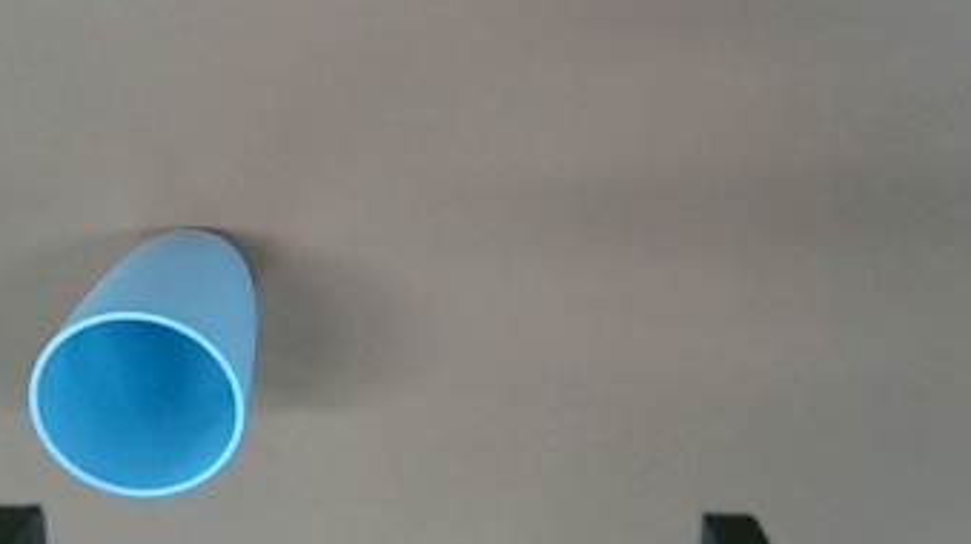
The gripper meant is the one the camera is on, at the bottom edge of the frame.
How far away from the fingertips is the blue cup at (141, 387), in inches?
13.1 in
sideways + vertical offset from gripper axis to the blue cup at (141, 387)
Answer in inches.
4.7 in left / 3.2 in down
